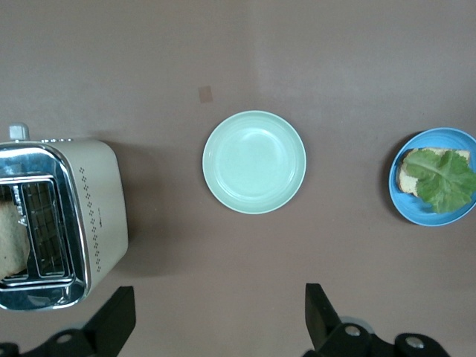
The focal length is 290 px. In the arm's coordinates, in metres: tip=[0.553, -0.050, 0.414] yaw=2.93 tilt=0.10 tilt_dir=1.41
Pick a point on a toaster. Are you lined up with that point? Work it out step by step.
Toaster: at (62, 184)
Spot straight below the gripper: (234, 174)
Offset right in the picture ≈ -0.233 m
Offset up in the picture ≈ 0.020 m (measured in the arm's xy plane; from this camera angle, the point appears below the landing spot)
Picture right, in the arm's axes = (cos(yaw), sin(yaw)) = (cos(2.93), sin(2.93)) = (-0.978, 0.210)
Picture up, in the arm's axes = (-sin(yaw), cos(yaw)) = (-0.210, -0.978)
Move = offset right × picture right + offset up × picture up = -0.233 × (-0.978, 0.210) + 0.020 × (-0.210, -0.978) = (0.224, -0.068) m
Goal = tip + move = (0.553, -0.050) + (0.224, -0.068) = (0.777, -0.118) m
Length of the move = √(0.224² + (-0.068)²) = 0.234 m
Lined up (within 0.02 m)? 0.234 ≥ 0.02, so no
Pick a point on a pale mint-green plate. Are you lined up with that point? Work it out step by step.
Pale mint-green plate: at (253, 163)
Spot straight below the gripper: (234, 174)
Offset right in the picture ≈ 0.040 m
Offset up in the picture ≈ 0.022 m
Picture right, in the arm's axes = (cos(yaw), sin(yaw)) = (cos(2.93), sin(2.93)) = (-0.978, 0.210)
Picture up, in the arm's axes = (-sin(yaw), cos(yaw)) = (-0.210, -0.978)
Move = offset right × picture right + offset up × picture up = 0.040 × (-0.978, 0.210) + 0.022 × (-0.210, -0.978) = (-0.044, -0.013) m
Goal = tip + move = (0.553, -0.050) + (-0.044, -0.013) = (0.509, -0.063) m
Length of the move = √((-0.044)² + (-0.013)²) = 0.046 m
Lined up (within 0.02 m)? 0.046 ≥ 0.02, so no
